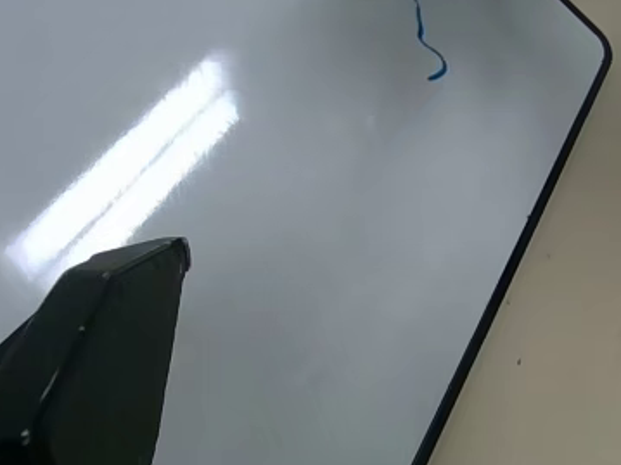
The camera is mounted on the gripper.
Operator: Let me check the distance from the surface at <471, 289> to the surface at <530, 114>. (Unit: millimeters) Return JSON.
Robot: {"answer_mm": 88}
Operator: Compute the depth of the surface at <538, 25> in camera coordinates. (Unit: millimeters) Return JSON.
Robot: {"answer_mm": 304}
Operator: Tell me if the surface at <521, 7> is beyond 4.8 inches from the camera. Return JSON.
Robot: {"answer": true}
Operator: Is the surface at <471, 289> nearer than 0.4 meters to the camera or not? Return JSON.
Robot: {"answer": true}
